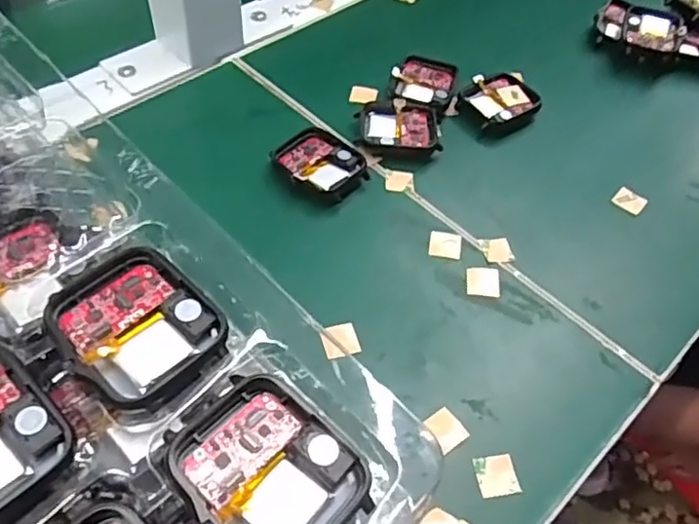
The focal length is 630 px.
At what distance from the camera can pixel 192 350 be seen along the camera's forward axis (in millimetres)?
171

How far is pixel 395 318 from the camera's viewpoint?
0.29m

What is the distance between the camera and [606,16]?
42.7 cm

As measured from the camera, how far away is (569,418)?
10.19 inches

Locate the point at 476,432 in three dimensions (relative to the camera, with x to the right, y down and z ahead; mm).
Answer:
(51, 69, 253)

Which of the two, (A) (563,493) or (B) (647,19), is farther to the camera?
(B) (647,19)

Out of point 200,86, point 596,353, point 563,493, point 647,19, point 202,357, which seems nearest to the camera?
point 202,357

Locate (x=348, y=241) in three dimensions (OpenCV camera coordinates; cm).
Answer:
(-0.1, -1.0, 31.3)

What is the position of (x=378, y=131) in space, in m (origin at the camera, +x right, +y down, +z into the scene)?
(0.016, -0.072, 0.348)

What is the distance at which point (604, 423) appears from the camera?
0.26 m

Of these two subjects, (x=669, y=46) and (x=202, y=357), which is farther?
(x=669, y=46)

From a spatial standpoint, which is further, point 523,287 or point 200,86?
point 200,86

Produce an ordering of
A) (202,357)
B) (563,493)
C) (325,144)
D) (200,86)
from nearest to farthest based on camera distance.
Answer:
(202,357)
(563,493)
(325,144)
(200,86)

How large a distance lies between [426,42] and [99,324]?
317mm

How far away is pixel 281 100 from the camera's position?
37.0 cm

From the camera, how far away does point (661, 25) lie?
0.41 metres

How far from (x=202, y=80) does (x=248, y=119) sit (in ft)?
0.15

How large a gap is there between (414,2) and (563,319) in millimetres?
269

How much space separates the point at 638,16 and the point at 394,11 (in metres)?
0.16

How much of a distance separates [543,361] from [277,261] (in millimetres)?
130

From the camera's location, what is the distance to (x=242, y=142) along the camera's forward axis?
34.5 cm

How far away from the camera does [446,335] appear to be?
28.1cm

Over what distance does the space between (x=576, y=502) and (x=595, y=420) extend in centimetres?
84.0
